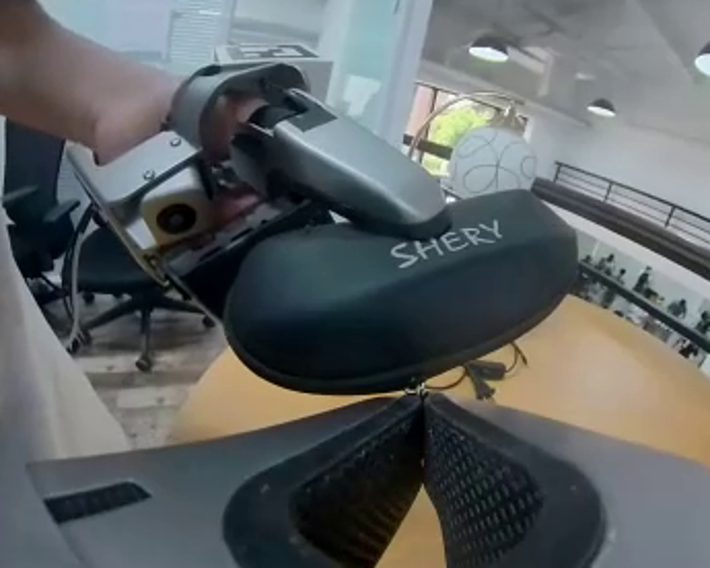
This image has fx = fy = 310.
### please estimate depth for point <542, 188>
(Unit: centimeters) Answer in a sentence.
The distance between the lens and point <542, 188> is 101.2 centimeters.

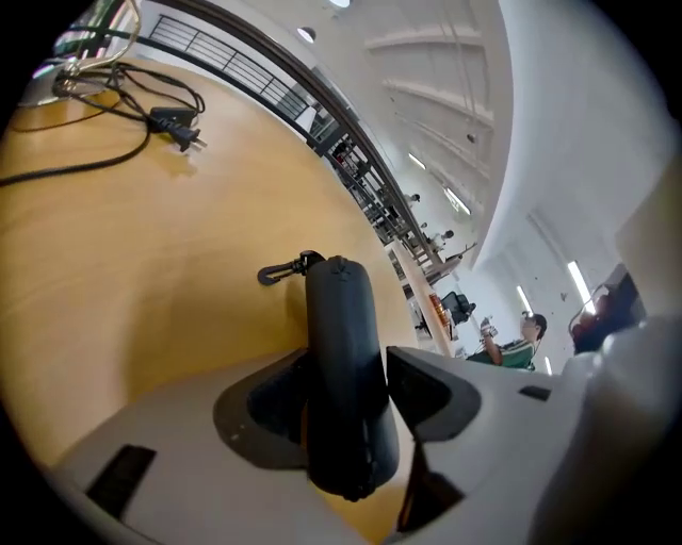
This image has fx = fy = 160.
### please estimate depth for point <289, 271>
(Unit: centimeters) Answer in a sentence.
The distance between the lens and point <289, 271> is 15.6 centimeters.

